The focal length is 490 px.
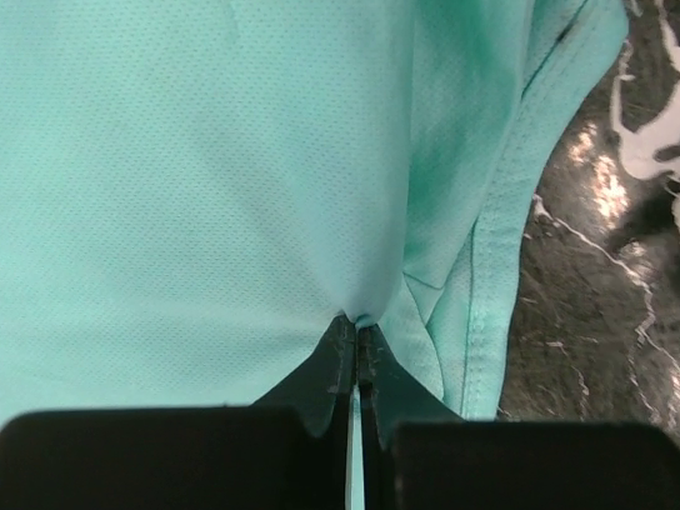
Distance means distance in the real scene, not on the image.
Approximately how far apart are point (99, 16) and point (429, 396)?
0.118m

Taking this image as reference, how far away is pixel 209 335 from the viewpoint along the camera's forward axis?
0.520ft

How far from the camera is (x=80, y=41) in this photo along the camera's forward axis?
12.7 centimetres

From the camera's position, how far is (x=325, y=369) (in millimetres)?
104

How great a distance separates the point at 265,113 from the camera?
0.123 meters

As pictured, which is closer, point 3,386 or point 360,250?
point 360,250

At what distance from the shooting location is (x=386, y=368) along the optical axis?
4.10 inches

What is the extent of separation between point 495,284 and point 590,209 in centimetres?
3.5

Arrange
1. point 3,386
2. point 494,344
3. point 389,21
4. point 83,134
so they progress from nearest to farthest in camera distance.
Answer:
point 389,21 < point 83,134 < point 494,344 < point 3,386

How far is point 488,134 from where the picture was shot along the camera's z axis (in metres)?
0.129

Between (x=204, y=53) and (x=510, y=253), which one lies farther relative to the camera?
(x=510, y=253)

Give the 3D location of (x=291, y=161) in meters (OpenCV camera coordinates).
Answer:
(-0.012, -0.024, 0.127)

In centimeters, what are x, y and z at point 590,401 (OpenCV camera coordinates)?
(8.6, 5.0, 16.0)

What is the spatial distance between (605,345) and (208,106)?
138mm

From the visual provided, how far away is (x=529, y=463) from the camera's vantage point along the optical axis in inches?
1.24

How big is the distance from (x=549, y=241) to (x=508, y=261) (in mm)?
13

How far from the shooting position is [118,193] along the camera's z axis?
14.1cm

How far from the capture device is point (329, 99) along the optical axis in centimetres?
11.7

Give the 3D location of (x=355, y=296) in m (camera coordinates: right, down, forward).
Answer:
(0.005, 0.012, 0.139)

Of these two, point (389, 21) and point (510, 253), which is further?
point (510, 253)

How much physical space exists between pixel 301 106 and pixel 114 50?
0.165 feet

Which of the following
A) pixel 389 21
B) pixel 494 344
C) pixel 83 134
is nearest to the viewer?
pixel 389 21

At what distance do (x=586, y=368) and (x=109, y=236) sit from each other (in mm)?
156
